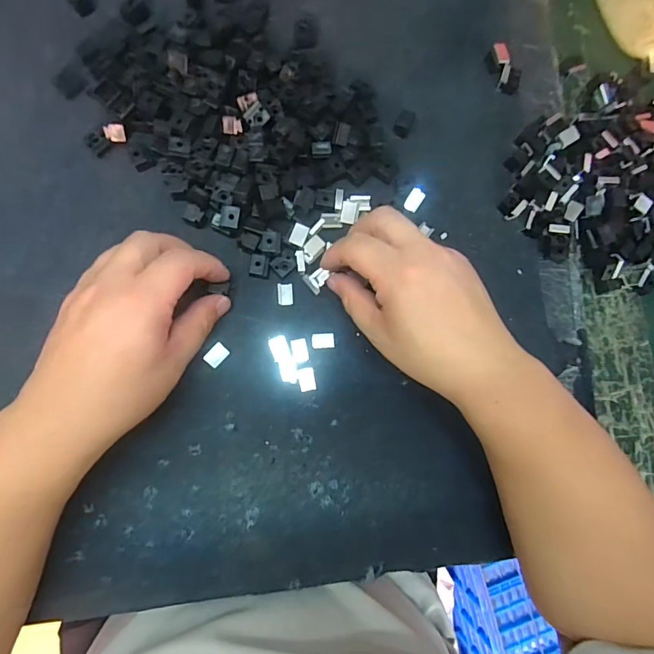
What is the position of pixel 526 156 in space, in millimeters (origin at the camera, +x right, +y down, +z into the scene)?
(165, -141, 358)

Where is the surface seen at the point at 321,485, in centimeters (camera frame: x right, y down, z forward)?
(-0.4, 11.8, 30.9)

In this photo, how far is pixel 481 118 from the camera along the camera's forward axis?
37.5 centimetres

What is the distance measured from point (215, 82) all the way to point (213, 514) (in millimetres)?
308

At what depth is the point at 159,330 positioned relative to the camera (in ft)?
0.816

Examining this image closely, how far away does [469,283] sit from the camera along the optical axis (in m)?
0.265

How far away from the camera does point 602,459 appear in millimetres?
257

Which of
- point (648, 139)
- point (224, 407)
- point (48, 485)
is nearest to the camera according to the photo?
point (48, 485)

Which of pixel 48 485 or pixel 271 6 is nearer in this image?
pixel 48 485

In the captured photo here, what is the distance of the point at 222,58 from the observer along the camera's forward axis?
324 mm

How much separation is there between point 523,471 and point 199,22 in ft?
1.331

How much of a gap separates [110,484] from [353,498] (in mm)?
173

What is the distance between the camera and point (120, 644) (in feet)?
0.938

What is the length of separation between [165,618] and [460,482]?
237mm

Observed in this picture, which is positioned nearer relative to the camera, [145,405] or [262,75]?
[145,405]

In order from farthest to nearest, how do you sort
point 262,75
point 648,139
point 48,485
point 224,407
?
point 648,139 → point 262,75 → point 224,407 → point 48,485

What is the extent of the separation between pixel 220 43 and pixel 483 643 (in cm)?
109.9

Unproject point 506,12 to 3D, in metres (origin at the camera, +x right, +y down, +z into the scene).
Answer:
(0.161, -0.282, 0.391)

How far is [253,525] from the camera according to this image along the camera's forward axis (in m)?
0.299

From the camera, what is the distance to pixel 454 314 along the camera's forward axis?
25.1 cm

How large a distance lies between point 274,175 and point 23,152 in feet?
0.616

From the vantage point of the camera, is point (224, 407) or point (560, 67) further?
point (560, 67)

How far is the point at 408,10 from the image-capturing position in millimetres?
373
